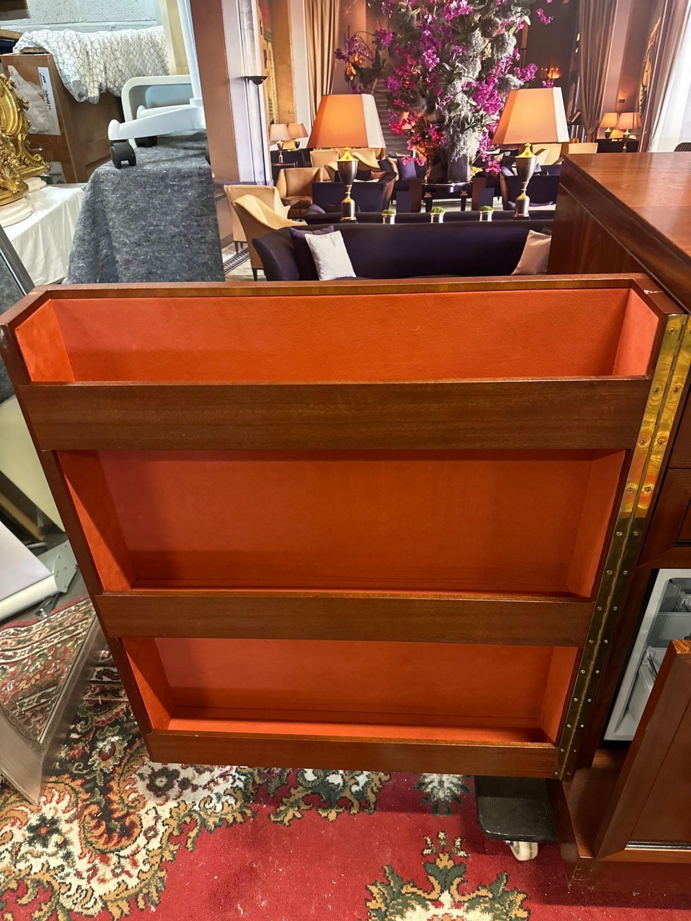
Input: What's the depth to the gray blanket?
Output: 61.8 inches.
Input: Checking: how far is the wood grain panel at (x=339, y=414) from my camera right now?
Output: 26.0 inches.
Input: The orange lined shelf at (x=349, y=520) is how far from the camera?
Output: 30.3 inches.
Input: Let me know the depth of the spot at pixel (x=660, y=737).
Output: 27.2 inches.
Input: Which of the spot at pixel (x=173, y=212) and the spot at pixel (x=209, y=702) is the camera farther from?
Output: The spot at pixel (x=173, y=212).
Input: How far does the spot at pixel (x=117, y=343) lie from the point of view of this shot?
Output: 28.7 inches.
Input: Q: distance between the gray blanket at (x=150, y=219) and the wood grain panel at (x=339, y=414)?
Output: 44.0 inches.
